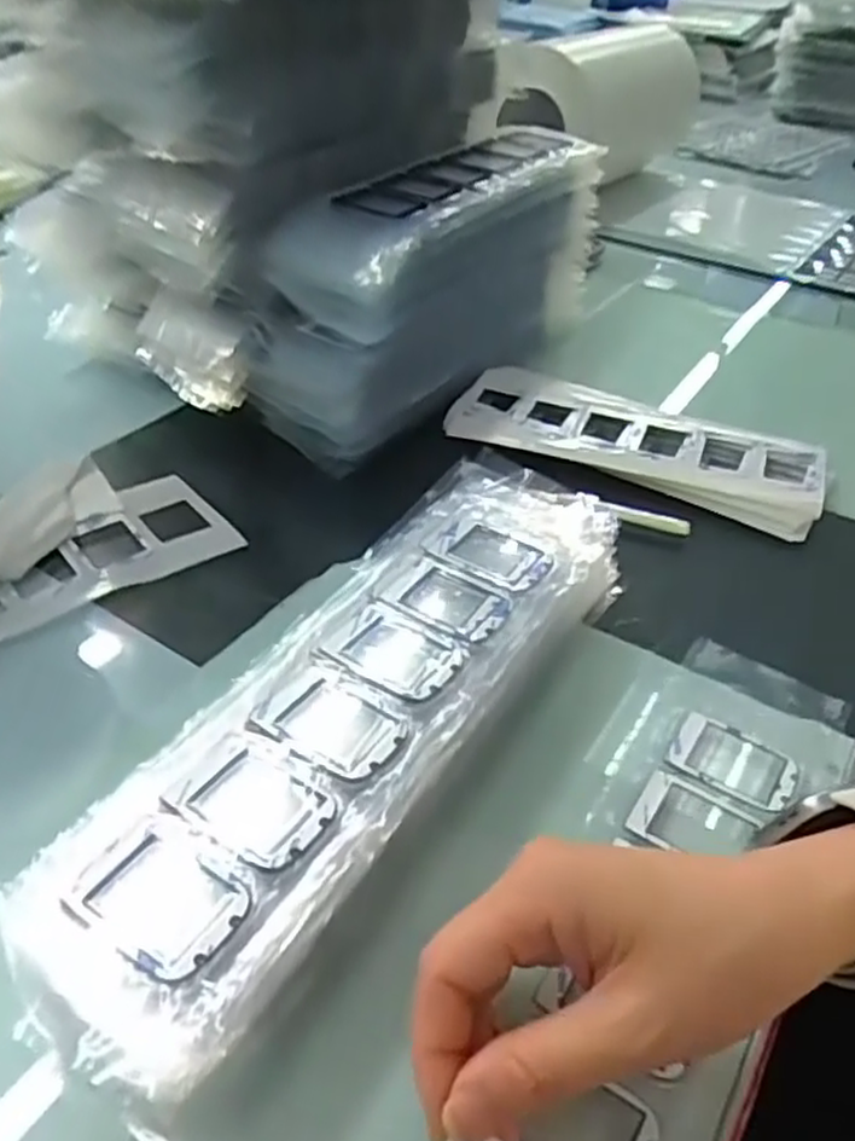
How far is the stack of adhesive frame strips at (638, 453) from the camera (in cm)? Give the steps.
Edge pixels: (466, 389), (823, 500)
Actual size: about 24.4 cm
Apparent size = sqrt((823 - 466)^2 + (500 - 389)^2) = 374 px
Focal length: about 870 px
Depth = focal length * actual size / apparent size = 870 * 24.4 / 374 = 56.8 cm
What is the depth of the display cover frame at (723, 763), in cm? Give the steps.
Edge pixels: (675, 735), (792, 796)
Actual size: about 5.7 cm
Apparent size = sqrt((792 - 675)^2 + (796 - 735)^2) = 132 px
Depth = focal length * actual size / apparent size = 870 * 5.7 / 132 = 37.6 cm
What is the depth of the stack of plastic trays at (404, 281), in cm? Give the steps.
Edge pixels: (248, 389), (602, 157)
Actual size: about 29.5 cm
Apparent size = sqrt((602 - 248)^2 + (389 - 157)^2) = 423 px
Depth = focal length * actual size / apparent size = 870 * 29.5 / 423 = 60.7 cm
